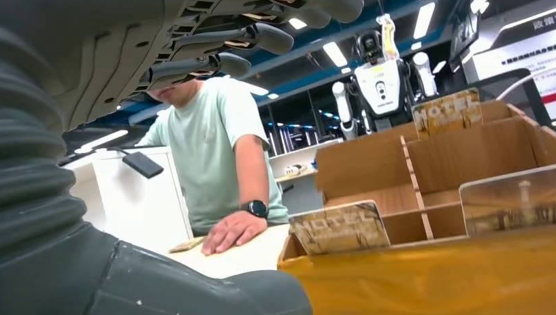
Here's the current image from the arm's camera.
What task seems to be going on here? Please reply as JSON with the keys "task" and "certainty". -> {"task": "possibly sorting or handling flat cards with a robotic hand", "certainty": "low"}
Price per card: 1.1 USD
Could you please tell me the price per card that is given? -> 1.1 USD
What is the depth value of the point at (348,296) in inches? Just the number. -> 6.7
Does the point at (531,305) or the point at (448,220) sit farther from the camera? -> point at (448,220)
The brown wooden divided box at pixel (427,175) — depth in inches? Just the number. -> 10.1
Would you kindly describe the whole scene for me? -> This looks like an indoor workspace with bright ceiling lights, where a person in a T-shirt leans with one hand on a light-coloured surface. A dark robotic hand fills the left and upper part of the view, and a divided brown box with flat cards in it stands on the right. Behind them is a white and black robot with a humanoid shape.
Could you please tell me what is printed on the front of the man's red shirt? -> The man's shirt is actually a pale green, and no print is visible on it.
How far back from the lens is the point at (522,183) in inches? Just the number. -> 4.9
